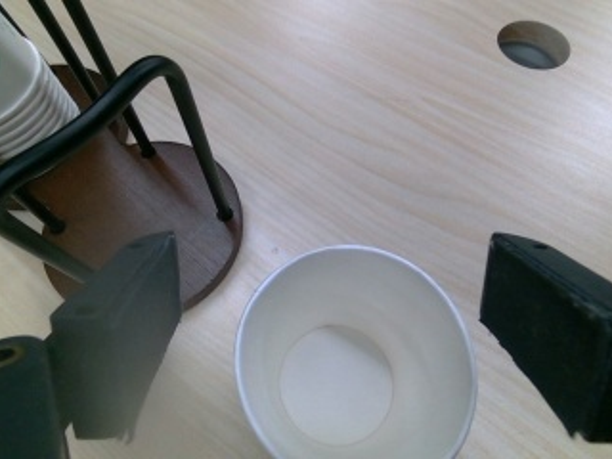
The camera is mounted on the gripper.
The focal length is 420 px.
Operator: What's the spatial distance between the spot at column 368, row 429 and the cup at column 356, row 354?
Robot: 3.3 cm
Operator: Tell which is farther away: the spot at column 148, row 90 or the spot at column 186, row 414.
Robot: The spot at column 148, row 90
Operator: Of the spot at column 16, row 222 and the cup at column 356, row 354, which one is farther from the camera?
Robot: The cup at column 356, row 354
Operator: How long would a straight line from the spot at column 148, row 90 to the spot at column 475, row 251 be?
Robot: 22.9 cm
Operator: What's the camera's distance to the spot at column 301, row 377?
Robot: 19.7 cm
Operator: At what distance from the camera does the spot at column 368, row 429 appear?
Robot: 18.7 cm
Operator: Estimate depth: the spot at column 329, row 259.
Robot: 15.0 cm
